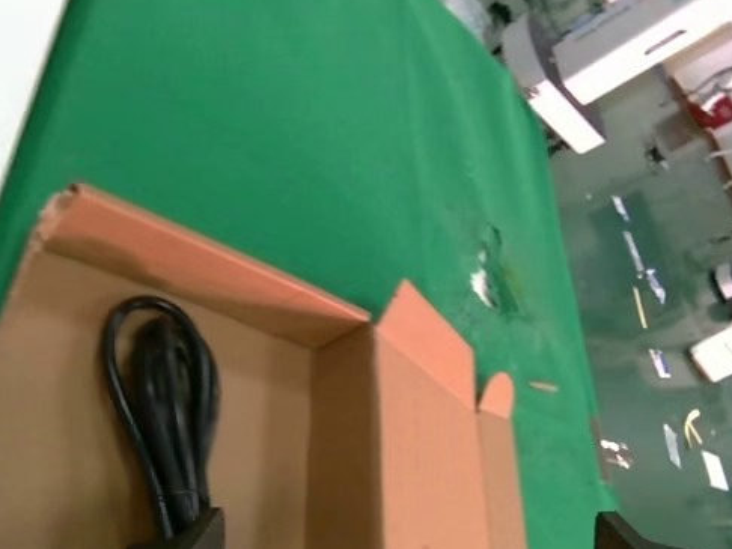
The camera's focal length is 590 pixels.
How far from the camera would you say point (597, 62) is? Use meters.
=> 2.769 meters
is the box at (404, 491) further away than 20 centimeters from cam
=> Yes
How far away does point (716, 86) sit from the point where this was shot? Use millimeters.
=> 2703 millimeters
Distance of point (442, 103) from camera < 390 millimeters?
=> No
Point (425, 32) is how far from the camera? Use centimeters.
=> 70.2 centimeters
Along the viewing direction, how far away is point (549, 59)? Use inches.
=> 112.6 inches
